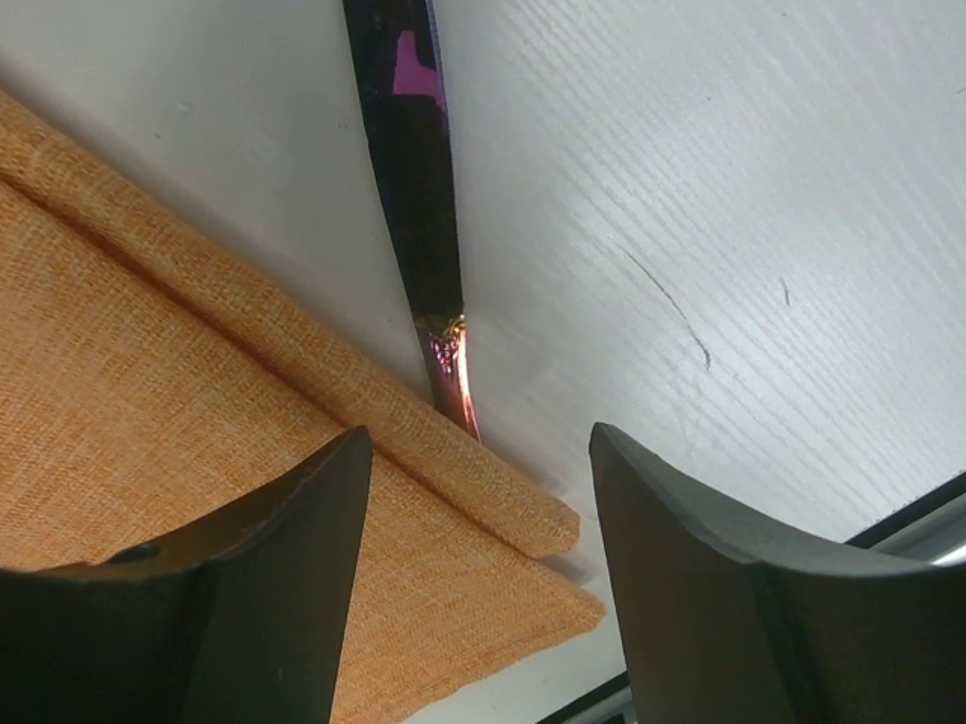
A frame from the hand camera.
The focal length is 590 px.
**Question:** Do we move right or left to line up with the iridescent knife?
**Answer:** left

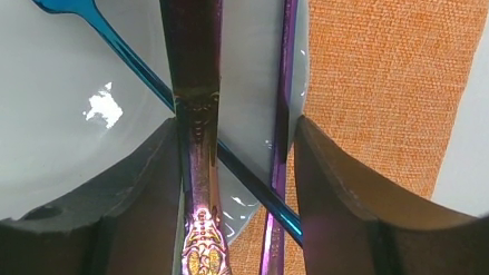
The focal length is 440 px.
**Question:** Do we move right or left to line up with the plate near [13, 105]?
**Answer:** left

